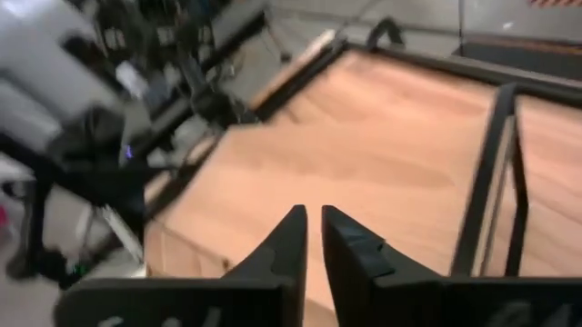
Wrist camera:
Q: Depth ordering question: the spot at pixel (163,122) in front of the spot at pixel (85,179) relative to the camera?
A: nope
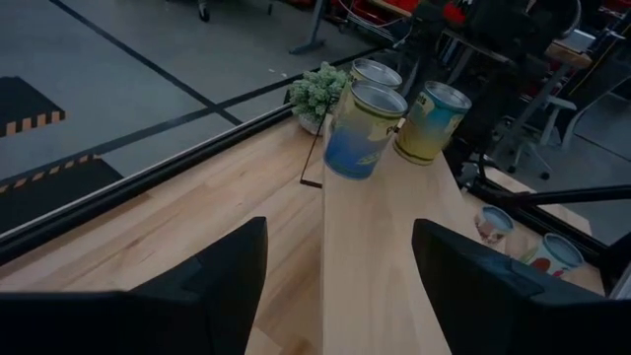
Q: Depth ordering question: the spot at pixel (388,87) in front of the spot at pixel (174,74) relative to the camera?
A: yep
